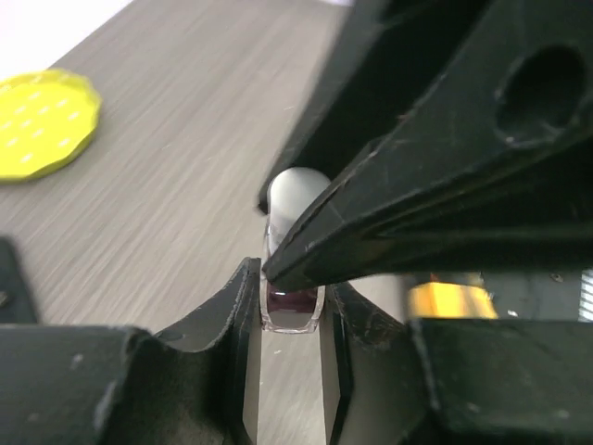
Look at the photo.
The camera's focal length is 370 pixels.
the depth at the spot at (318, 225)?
Approximately 7.3 cm.

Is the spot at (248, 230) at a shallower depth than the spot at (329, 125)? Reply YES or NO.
NO.

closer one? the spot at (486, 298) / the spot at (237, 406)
The spot at (237, 406).

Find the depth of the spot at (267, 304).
Approximately 11.1 cm.

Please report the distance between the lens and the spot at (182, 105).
Approximately 53.2 cm.

